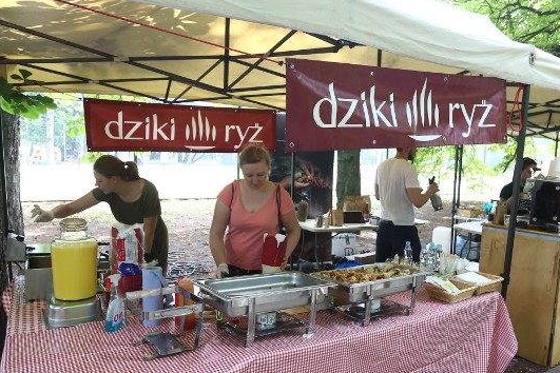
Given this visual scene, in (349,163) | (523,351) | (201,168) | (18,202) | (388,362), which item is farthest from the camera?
(201,168)

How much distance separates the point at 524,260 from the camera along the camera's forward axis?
13.2ft

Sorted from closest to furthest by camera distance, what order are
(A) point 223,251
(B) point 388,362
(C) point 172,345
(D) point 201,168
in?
1. (C) point 172,345
2. (B) point 388,362
3. (A) point 223,251
4. (D) point 201,168

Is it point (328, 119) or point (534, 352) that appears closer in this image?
point (328, 119)

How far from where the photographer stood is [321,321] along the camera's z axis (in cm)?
258

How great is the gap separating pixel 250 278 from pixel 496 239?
2814 mm

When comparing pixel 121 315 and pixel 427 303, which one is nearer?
pixel 121 315

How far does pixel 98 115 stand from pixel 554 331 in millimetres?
4433

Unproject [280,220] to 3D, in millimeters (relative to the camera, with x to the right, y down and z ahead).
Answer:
(6, 255, 3404)

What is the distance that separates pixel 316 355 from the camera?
2260mm

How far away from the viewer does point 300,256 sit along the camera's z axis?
7091mm

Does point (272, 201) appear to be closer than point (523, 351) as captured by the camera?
Yes

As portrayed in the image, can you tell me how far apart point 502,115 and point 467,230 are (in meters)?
3.97

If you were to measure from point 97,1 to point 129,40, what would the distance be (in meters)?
0.75

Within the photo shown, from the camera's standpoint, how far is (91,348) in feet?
6.92

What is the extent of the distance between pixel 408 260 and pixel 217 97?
347 cm

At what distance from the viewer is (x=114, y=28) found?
3.64m

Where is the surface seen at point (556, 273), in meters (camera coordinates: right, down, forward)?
(2.34, 0.74, 3.77)

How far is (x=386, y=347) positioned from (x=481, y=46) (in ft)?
6.12

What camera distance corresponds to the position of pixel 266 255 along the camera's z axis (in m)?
2.81

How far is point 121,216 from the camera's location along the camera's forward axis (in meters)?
4.17

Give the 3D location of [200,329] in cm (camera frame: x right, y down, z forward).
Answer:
(-36, 66, 214)

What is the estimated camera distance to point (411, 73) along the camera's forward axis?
110 inches
